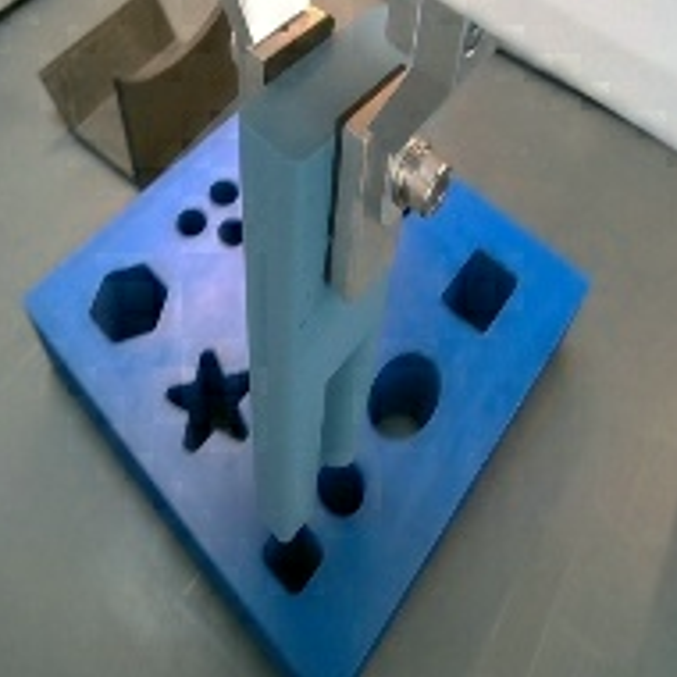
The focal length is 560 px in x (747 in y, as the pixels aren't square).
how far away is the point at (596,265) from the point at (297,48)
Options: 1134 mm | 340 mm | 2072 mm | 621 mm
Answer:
340 mm
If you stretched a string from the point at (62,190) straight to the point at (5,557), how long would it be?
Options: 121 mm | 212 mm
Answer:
212 mm
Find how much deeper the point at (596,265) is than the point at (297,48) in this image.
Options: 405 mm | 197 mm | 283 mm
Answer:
283 mm
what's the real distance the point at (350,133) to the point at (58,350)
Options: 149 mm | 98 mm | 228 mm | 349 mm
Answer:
228 mm
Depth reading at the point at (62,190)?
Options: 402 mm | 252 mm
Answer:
402 mm
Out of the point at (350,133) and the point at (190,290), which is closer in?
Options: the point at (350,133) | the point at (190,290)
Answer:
the point at (350,133)
